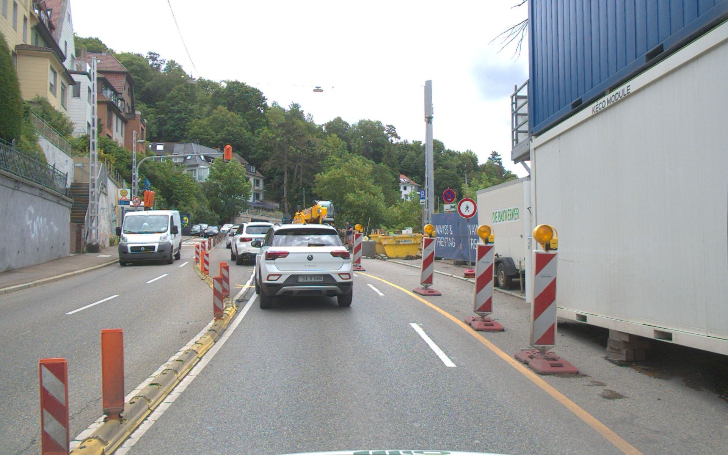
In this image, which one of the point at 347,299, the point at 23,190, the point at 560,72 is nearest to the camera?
the point at 560,72

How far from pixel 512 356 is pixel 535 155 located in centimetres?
401

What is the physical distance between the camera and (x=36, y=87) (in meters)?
43.8

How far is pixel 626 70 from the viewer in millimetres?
7108

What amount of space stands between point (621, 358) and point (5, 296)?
45.8 feet

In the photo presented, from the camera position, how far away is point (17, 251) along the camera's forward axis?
66.3 ft

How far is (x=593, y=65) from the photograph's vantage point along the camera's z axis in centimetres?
804

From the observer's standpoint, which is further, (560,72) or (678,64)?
(560,72)

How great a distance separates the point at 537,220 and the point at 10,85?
1939 centimetres

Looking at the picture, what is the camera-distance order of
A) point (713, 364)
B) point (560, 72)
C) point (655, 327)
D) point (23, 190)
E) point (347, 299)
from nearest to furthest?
1. point (655, 327)
2. point (713, 364)
3. point (560, 72)
4. point (347, 299)
5. point (23, 190)

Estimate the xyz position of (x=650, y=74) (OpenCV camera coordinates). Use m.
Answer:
(3.01, -1.53, 6.58)

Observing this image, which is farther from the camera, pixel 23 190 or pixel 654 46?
pixel 23 190

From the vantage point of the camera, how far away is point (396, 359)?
7233mm

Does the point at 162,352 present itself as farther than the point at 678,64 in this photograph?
Yes

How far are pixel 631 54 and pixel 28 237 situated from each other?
68.2ft

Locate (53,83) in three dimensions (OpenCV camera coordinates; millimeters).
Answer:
(-23945, -10089, 46349)

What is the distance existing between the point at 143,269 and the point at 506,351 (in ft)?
60.5

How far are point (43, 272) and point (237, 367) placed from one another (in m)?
16.4

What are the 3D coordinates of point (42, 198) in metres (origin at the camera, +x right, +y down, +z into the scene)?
(-12.03, -0.89, 22.47)

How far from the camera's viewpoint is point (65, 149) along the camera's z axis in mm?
34253

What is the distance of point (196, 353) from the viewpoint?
709 cm

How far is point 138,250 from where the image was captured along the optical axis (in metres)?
24.9

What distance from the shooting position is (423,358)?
7.23 meters
